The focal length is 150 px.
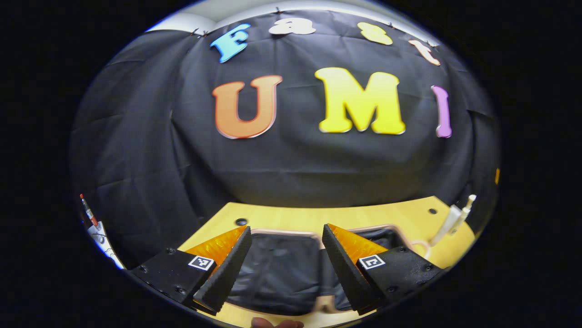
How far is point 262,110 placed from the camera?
0.49 metres

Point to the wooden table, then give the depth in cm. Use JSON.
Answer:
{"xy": [318, 216], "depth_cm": 50.4}

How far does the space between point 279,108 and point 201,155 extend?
1.331 ft

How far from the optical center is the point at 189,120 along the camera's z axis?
49.2 cm

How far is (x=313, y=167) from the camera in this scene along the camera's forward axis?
0.51 metres

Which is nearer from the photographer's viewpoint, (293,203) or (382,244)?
(382,244)

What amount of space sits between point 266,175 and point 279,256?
345 mm

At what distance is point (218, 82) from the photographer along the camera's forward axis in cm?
47.6

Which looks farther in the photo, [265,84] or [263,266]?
[265,84]

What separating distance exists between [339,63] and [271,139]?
17.26 inches

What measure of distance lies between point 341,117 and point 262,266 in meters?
0.54

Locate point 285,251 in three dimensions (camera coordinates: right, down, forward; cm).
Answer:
(-1.1, 23.1, 28.9)

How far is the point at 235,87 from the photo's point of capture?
476mm

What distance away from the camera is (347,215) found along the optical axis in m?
0.49

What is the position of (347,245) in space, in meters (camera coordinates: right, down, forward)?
(0.045, 0.072, 0.091)

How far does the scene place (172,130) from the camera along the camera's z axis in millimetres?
486

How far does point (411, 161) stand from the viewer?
442mm

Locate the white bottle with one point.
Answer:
[450,222]

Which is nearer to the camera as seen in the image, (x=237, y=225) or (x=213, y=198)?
(x=237, y=225)

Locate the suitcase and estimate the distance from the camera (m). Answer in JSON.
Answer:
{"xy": [282, 273], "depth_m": 0.218}
